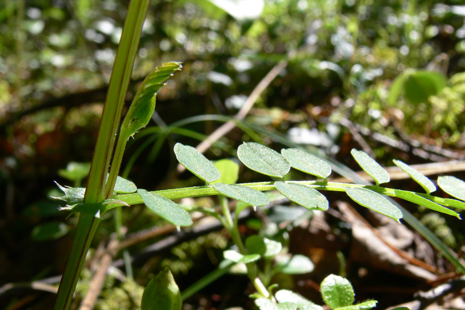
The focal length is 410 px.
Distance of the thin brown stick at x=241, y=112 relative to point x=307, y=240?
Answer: Approximately 8.1 centimetres.
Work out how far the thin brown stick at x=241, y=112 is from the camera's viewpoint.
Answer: Approximately 18.8 centimetres.
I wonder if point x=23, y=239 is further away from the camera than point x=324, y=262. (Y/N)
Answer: Y.
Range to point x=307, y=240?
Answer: Approximately 12.3 centimetres.
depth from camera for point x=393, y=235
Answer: Approximately 11.7 centimetres.
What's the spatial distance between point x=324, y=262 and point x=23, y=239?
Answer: Approximately 11.0 centimetres.
